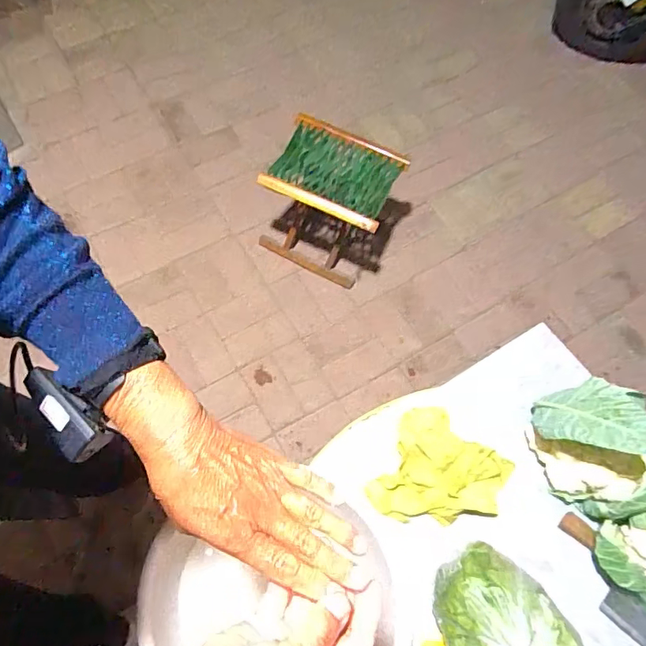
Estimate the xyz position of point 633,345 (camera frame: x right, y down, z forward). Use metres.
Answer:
(0.817, 0.066, 1.359)

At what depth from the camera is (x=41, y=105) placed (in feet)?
4.632

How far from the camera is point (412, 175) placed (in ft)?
4.895

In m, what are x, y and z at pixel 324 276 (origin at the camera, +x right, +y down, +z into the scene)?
(-0.005, -0.130, 1.362)

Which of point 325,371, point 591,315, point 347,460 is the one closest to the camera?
point 347,460

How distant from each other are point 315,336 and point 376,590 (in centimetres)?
98.1

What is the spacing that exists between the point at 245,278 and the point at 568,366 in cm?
81.6

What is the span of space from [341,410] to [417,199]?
69.4 centimetres

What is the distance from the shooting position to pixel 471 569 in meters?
0.671

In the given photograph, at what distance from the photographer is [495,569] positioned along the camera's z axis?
2.193ft

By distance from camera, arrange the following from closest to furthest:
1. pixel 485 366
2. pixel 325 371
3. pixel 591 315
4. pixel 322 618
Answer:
pixel 322 618
pixel 485 366
pixel 325 371
pixel 591 315

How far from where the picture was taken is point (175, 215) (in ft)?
4.531

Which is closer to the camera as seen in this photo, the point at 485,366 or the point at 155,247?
the point at 485,366

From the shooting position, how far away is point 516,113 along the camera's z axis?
1.658 m

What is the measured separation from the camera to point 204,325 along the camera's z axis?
1.268m

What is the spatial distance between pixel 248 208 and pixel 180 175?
0.247m

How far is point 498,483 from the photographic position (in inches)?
31.15

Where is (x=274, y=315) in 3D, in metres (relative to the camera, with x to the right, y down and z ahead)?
(-0.143, -0.019, 1.301)

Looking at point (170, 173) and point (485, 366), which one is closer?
point (485, 366)

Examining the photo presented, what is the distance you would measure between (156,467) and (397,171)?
1016 mm

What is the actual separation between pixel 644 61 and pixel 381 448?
1.581m

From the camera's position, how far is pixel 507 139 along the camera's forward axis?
1.602 m

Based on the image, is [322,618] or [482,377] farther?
[482,377]
